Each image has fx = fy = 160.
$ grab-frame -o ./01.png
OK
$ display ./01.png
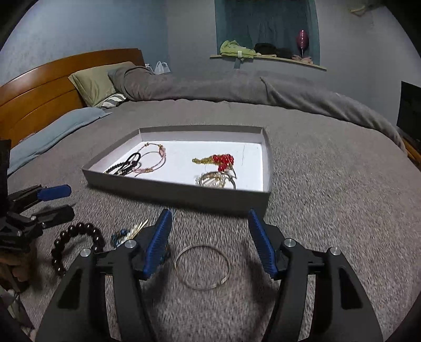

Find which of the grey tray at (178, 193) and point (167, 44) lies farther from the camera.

point (167, 44)

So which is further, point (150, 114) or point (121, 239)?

point (150, 114)

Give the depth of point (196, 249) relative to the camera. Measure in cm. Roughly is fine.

14

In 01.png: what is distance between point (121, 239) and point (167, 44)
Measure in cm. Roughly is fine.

267

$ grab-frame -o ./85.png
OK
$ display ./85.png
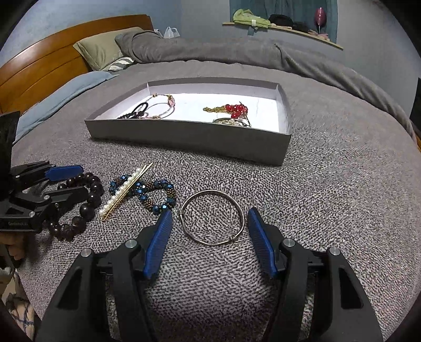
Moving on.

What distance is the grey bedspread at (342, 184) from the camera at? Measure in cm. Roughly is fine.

12

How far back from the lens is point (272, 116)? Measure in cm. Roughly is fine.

22

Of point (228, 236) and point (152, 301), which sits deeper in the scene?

point (228, 236)

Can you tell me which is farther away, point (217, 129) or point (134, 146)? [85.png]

point (134, 146)

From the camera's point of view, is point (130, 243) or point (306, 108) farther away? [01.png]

point (306, 108)

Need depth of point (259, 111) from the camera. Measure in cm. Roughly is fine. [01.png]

53

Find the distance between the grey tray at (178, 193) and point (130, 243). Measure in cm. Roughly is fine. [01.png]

10

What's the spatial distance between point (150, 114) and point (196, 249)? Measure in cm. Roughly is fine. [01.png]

60

